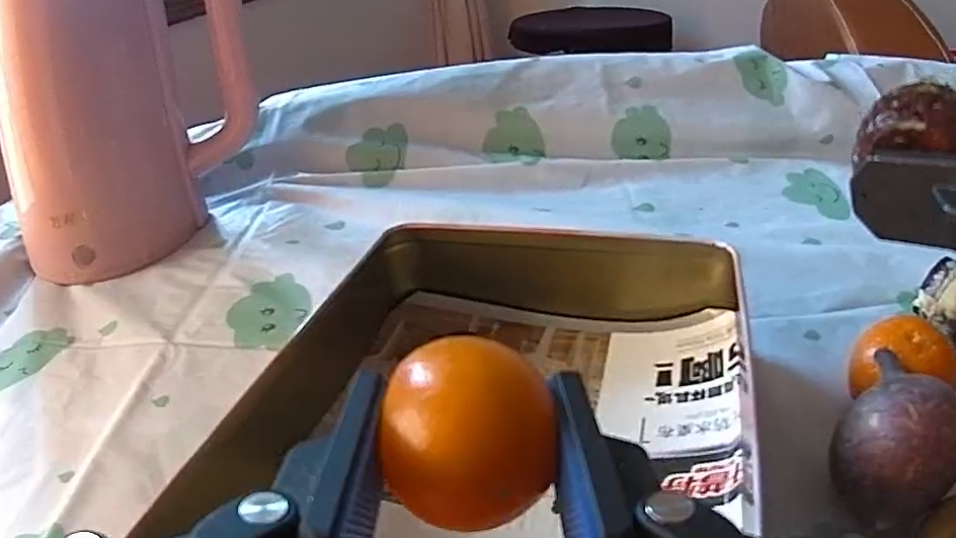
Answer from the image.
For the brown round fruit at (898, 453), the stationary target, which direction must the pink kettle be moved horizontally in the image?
Right.
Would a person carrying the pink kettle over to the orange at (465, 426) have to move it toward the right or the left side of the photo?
Right.
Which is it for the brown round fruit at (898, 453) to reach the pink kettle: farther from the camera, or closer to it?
Farther.
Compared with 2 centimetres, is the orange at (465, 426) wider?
Yep.
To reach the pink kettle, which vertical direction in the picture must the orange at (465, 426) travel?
Up.
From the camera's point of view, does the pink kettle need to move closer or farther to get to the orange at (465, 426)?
Closer.
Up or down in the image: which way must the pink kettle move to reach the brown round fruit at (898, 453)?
Down.
